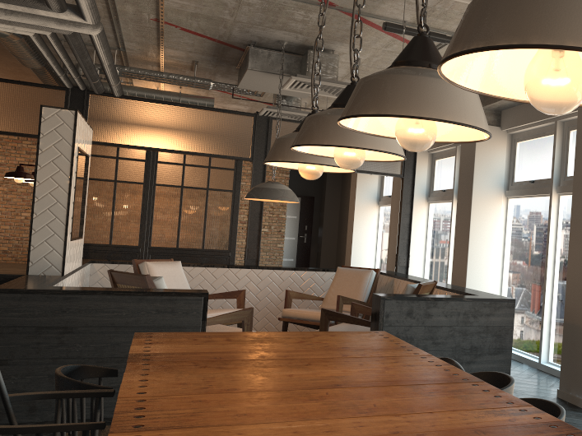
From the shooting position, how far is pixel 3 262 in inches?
538

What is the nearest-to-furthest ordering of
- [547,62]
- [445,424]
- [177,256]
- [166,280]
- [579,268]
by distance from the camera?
[547,62] → [445,424] → [579,268] → [166,280] → [177,256]

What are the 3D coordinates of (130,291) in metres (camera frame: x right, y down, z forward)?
(-0.97, 0.48, 5.13)

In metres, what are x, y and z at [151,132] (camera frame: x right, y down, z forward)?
(-1.55, -1.02, 9.30)

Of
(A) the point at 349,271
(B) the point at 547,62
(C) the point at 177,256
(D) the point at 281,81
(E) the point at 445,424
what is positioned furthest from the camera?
(C) the point at 177,256

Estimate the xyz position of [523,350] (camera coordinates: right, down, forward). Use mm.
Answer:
(2460, 1471, 7242)

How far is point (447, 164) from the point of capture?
33.2 ft

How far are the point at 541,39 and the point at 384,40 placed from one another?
19.3 ft

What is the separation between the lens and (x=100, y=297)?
5103mm

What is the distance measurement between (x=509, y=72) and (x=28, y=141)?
1341 cm

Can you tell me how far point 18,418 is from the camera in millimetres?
5036

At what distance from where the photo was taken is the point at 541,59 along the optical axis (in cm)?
96

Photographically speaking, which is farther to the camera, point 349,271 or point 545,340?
point 349,271

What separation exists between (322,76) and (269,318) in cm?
311

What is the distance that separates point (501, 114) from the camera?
7891mm

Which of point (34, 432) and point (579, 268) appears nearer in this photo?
point (34, 432)

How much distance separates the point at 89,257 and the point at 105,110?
2.06 metres

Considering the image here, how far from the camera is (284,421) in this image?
1942 mm

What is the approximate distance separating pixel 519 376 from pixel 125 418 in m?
5.11

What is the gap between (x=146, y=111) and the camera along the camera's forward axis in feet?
30.5

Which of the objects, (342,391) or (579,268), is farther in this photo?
(579,268)

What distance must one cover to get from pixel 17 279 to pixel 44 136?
1.15 metres

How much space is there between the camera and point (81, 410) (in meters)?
3.10
